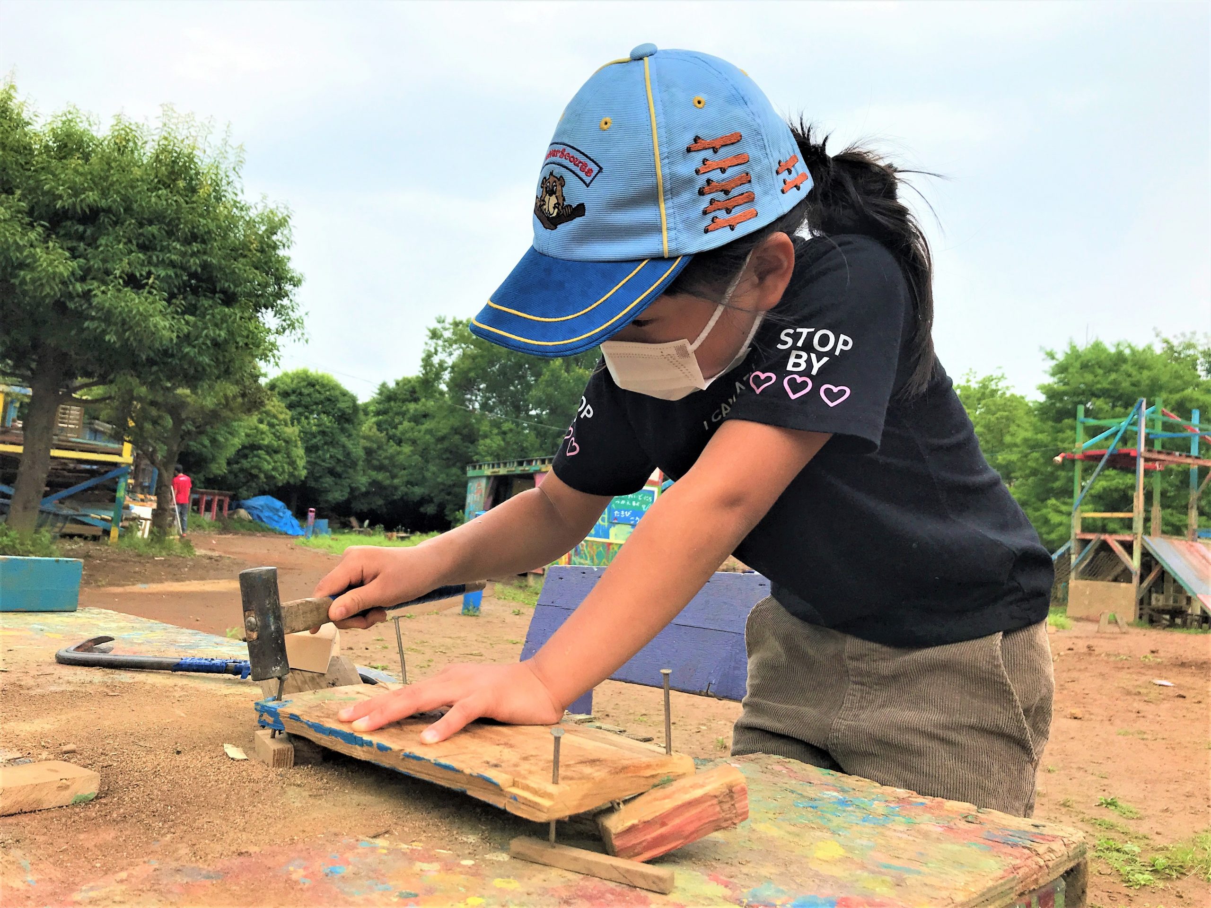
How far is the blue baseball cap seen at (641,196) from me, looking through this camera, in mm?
about 905 mm
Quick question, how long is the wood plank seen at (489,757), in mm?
about 285 mm
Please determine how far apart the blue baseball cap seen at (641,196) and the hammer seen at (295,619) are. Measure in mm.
about 459 mm
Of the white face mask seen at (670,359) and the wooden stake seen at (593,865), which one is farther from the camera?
the white face mask
